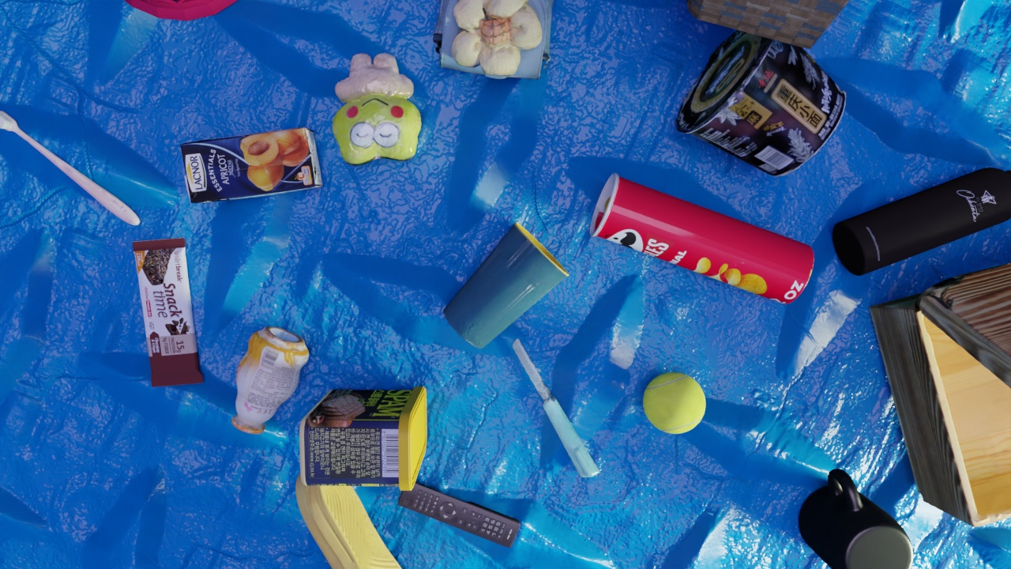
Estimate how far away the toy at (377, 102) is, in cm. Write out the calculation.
Edge pixels: (362, 53), (362, 164)
True size across the line of sight ≈ 11.4 cm
Size in pixels = 164 - 53 = 111 px
Focal length ≈ 720 px
Depth = focal length × true size / size in pixels = 720 × 11.4 / 111 = 73.9 cm
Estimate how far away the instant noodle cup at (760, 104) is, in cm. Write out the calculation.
Edge pixels: (702, 70), (831, 133)
True size across the line of sight ≈ 14.2 cm
Size in pixels = √((831 - 702)² + (133 - 70)²) = 144 px
Depth = focal length × true size / size in pixels = 720 × 14.2 / 144 = 71.0 cm
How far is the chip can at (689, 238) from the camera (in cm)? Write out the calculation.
Edge pixels: (597, 201), (809, 280)
True size across the line of sight ≈ 23.6 cm
Size in pixels = √((809 - 597)² + (280 - 201)²) = 226 px
Depth = focal length × true size / size in pixels = 720 × 23.6 / 226 = 75.2 cm
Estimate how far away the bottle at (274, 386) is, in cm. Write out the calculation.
Edge pixels: (287, 330), (244, 431)
True size across the line of sight ≈ 11.5 cm
Size in pixels = √((287 - 244)² + (431 - 330)²) = 110 px
Depth = focal length × true size / size in pixels = 720 × 11.5 / 110 = 75.3 cm
